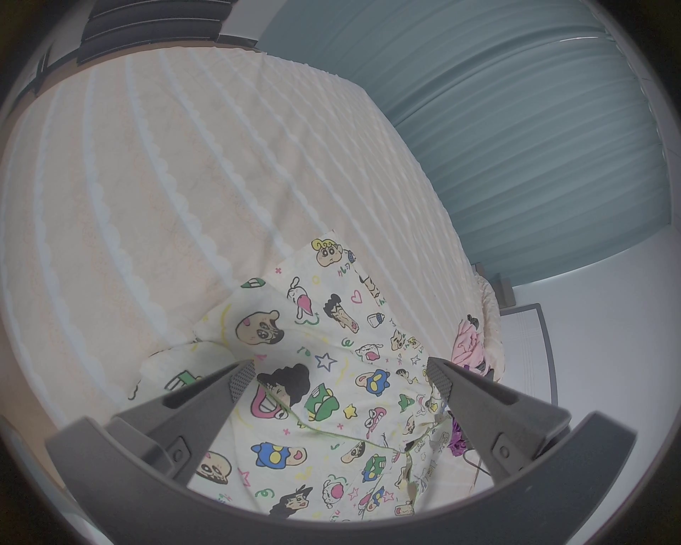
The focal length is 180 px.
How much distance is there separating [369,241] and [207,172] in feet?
0.932

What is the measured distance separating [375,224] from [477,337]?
590mm

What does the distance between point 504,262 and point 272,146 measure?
6.222 feet

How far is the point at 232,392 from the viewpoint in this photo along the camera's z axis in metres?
0.070

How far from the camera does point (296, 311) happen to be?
0.198 meters

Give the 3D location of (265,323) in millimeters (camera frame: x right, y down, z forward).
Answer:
(-71, 49, 165)

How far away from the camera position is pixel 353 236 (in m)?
0.317

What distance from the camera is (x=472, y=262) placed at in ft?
4.792

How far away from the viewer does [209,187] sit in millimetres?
174

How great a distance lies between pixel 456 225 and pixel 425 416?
1454 millimetres

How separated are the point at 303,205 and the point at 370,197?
0.654 feet

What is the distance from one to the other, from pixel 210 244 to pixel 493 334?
4.154ft

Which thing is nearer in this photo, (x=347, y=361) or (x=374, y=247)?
(x=347, y=361)

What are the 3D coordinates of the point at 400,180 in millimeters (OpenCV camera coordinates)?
(213, -326, 592)

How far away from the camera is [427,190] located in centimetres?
83.4

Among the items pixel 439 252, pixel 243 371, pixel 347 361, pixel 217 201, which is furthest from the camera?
pixel 439 252

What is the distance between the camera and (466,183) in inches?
43.22

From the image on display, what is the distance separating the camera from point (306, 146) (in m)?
0.306

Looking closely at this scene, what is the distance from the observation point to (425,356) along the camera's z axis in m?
0.359

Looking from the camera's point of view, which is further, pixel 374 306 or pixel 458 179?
pixel 458 179

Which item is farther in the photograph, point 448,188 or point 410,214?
point 448,188

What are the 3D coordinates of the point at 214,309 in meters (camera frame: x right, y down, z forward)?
(-0.104, 0.031, 0.133)

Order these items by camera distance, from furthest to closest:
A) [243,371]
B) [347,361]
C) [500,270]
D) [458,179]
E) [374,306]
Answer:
[500,270]
[458,179]
[374,306]
[347,361]
[243,371]
